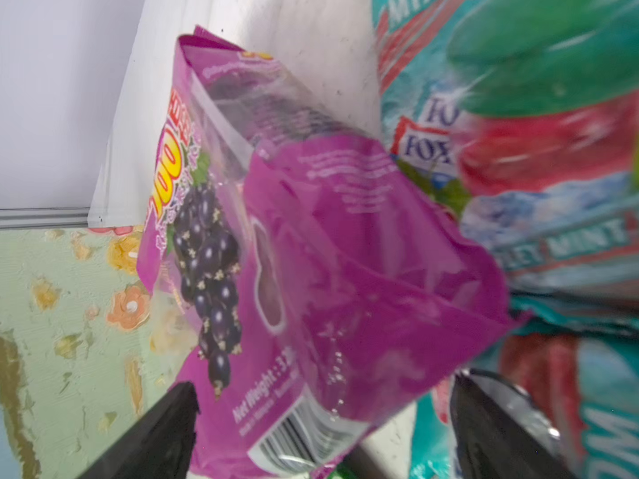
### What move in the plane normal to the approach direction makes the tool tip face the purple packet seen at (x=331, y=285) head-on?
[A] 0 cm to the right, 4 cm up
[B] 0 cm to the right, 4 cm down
A

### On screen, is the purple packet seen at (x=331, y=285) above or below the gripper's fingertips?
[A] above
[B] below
A

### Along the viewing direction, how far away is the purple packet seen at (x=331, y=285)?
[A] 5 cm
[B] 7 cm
B

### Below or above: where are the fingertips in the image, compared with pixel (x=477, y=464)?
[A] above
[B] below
A

